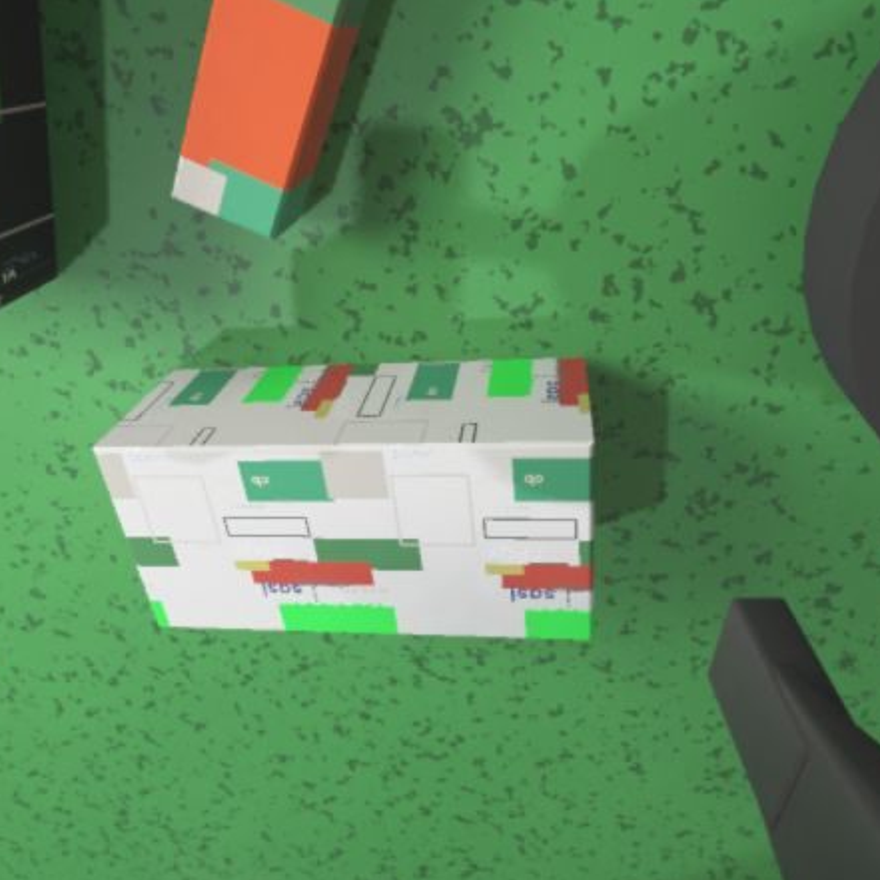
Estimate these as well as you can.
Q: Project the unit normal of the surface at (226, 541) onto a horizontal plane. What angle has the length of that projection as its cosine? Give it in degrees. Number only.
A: 90
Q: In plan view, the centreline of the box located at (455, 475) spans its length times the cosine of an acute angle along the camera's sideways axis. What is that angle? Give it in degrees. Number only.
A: 6
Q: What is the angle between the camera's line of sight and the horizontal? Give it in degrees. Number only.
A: 57
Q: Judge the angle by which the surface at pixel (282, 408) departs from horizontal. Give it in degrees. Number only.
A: 90
